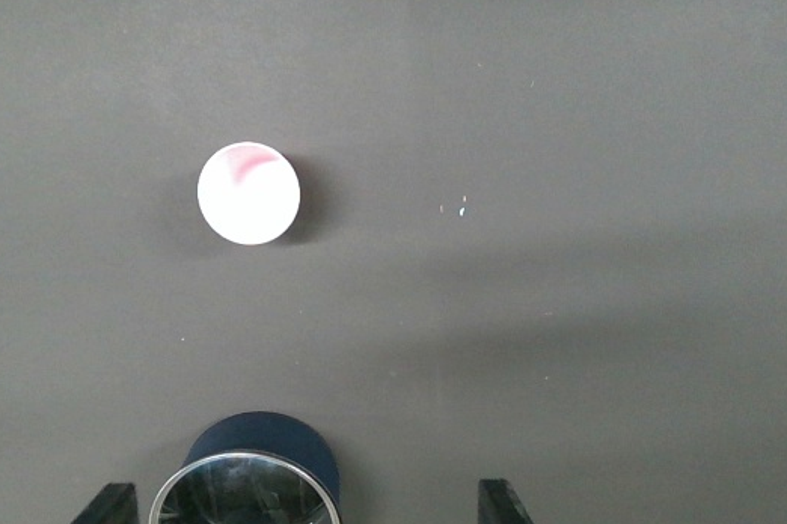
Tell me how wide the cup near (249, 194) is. Something like 0.078 m.
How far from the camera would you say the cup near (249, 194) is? Roughly 0.453 m.
